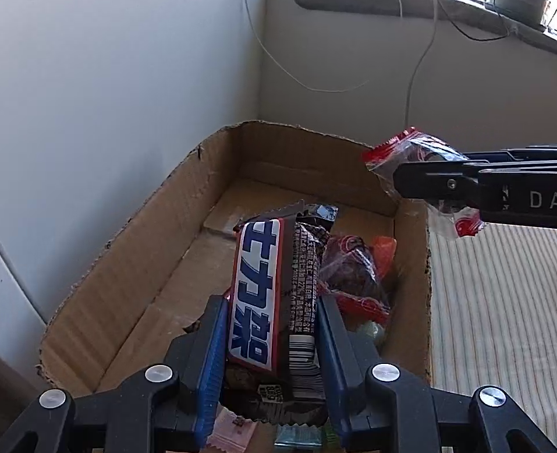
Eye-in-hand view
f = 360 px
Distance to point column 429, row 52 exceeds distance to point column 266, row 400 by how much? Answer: Depth difference is 464 mm.
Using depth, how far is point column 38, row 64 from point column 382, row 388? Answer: The distance is about 194 mm.
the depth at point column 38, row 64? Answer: 134 mm from the camera.
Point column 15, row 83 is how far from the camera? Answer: Around 123 mm.
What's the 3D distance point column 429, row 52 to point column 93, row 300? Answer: Estimated: 655 mm.
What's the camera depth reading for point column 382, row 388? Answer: The depth is 74 mm.
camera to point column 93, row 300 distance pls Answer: Around 171 mm.
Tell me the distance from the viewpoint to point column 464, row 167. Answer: Somewhere near 142 mm.
